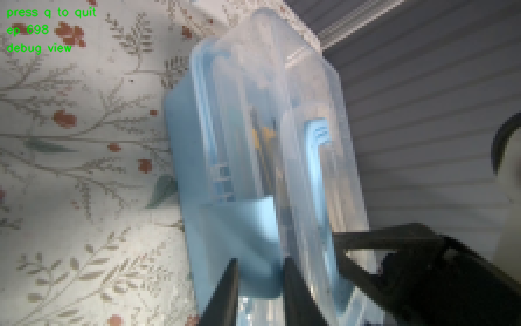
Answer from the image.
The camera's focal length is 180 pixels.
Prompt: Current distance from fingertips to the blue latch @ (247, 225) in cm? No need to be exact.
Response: 2

